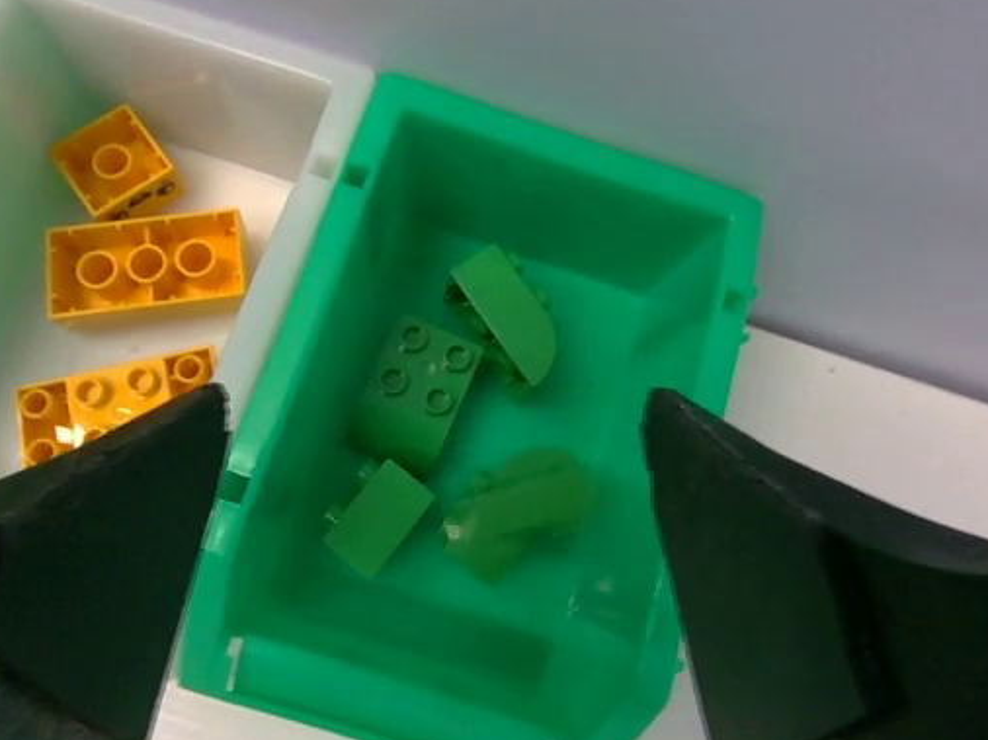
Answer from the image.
Q: Does the yellow lego at (116, 166) lie within pixel columns width / 2 to width?
A: no
Q: Would a robot be mistaken if it reported that the green lego at (428, 364) appears right of the yellow lego at (116, 166) in the camera image?
A: no
